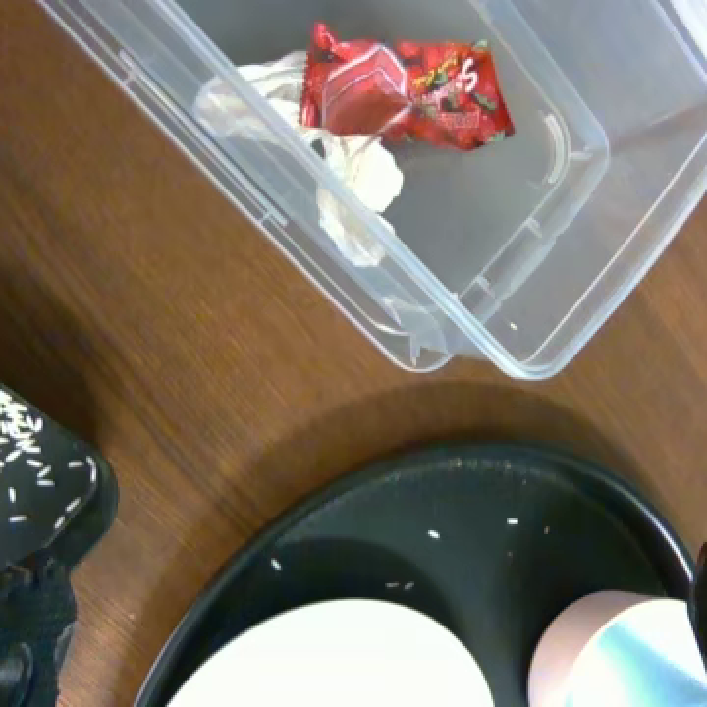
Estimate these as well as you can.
To point the jaws dead-on at the red snack wrapper, how much should they move horizontally and vertically in the gripper's frame in cm? Format: JSON Positive means left and up.
Answer:
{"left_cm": -1.3, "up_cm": 5.2}
gripper to the black tray at (552, 533): go left or go right? Format: JSON
Answer:
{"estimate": "right"}
How much reach is still needed along the approach axis to get level with the red snack wrapper in cm? Format: JSON
Answer:
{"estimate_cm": 27.0}
how far ahead of the gripper tips is the black tray at (552, 533) along its axis
I need it in cm. Format: JSON
Answer:
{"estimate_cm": 21.9}
